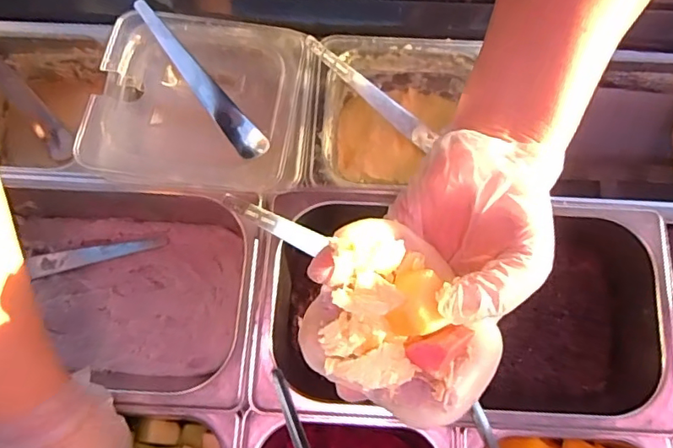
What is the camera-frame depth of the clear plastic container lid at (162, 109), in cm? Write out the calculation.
Opposite edges: (87, 107), (318, 105)
Real span across the view ≈ 20.5 cm
Span in pixels = √((318 − 87)² + (107 − 105)²) = 231 px
Focal length ≈ 530 px
Distance = focal length × real span / span in pixels = 530 × 20.5 / 231 = 47.0 cm
